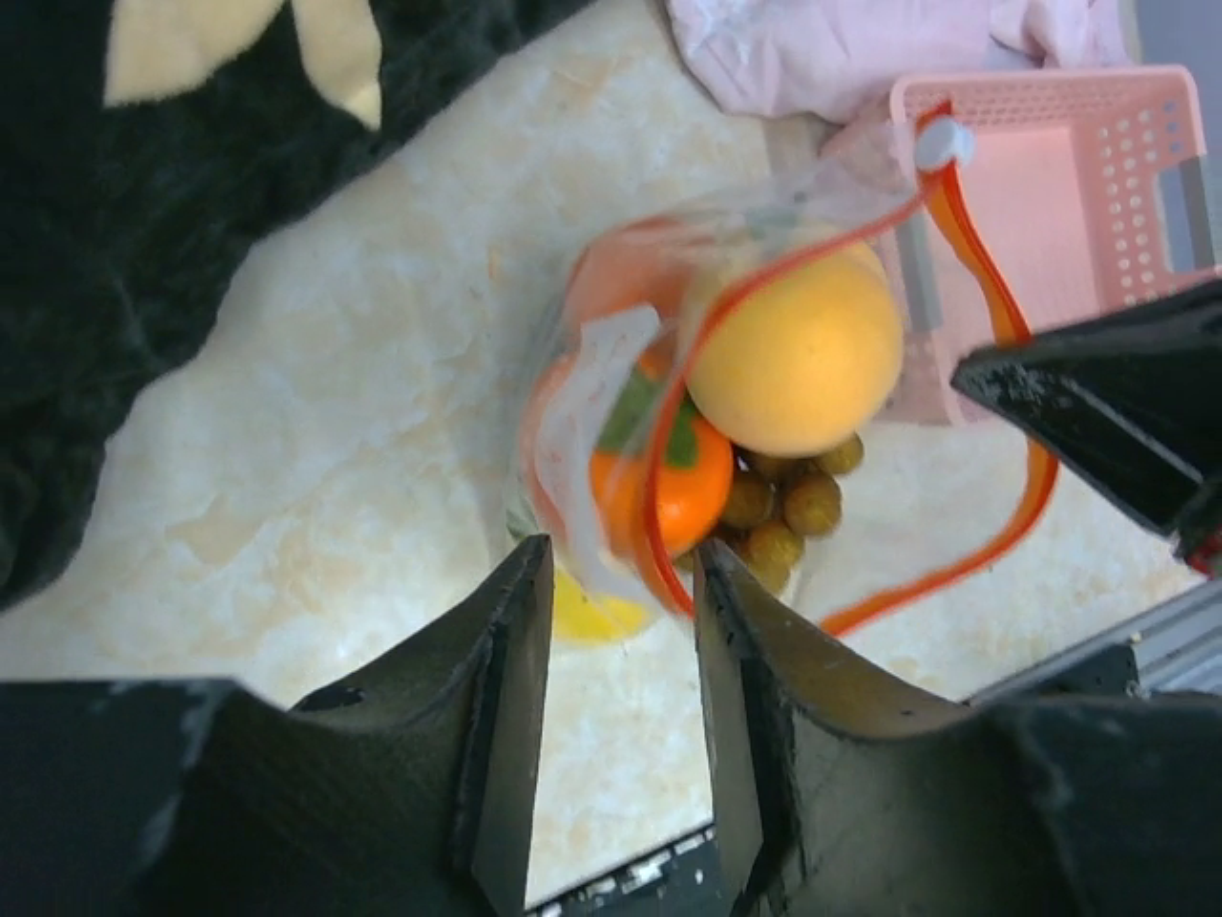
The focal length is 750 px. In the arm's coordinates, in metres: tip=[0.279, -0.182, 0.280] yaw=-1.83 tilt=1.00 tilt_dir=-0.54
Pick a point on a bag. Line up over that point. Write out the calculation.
Bag: at (728, 348)
Spot straight below the gripper: (427, 529)
Offset right in the image ~ 0.063 m
Offset up in the image ~ 0.061 m
Image right, in the arm's axes = (cos(yaw), sin(yaw)) = (cos(-1.83), sin(-1.83)) = (-0.256, -0.967)
Image up, in the arm's axes = (-sin(yaw), cos(yaw)) = (0.967, -0.256)
Move = offset right * image right + offset up * image up = 0.063 * (-0.256, -0.967) + 0.061 * (0.967, -0.256) = (0.043, -0.077) m
Target = tip + move = (0.279, -0.182) + (0.043, -0.077) = (0.322, -0.259) m
Distance to move = sqrt(0.043**2 + (-0.077)**2) = 0.088 m
Lined up already (within 0.02 m)? 0.088 >= 0.02, so no
